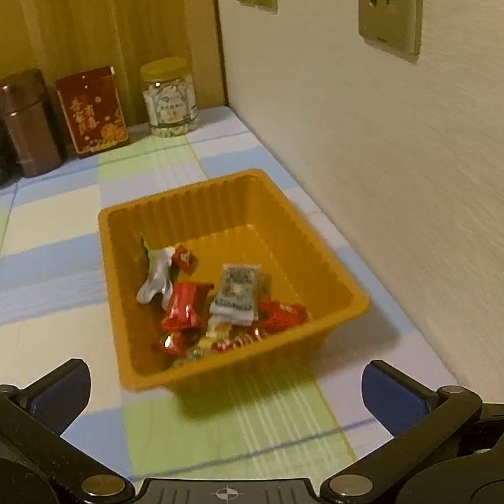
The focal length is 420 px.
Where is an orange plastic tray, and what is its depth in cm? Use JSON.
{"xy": [232, 219], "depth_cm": 54.1}
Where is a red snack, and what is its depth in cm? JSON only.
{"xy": [188, 298], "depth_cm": 42.1}
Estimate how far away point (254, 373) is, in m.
0.378
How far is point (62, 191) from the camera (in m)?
0.687
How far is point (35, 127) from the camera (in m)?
0.701
